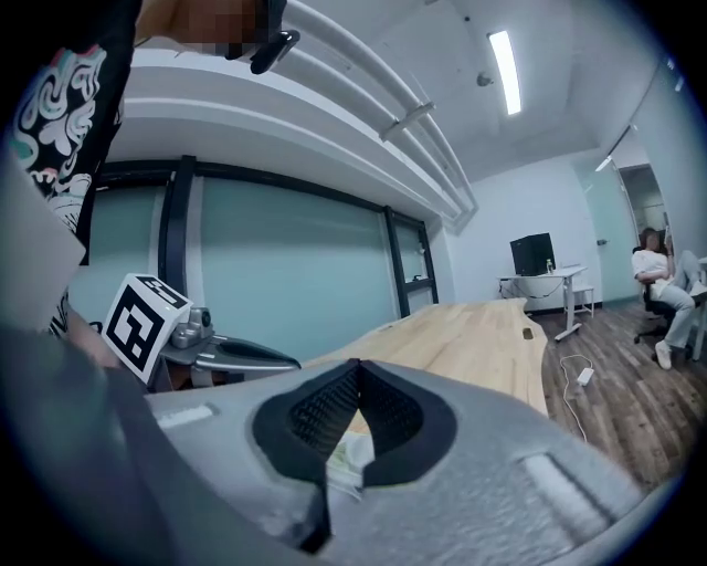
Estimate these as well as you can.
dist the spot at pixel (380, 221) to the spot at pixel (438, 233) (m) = 1.10
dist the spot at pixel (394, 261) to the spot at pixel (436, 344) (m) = 1.24
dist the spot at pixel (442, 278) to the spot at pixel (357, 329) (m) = 1.67
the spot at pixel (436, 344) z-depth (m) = 0.58
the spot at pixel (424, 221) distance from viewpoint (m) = 2.43
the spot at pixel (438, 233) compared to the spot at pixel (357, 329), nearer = spot at pixel (357, 329)
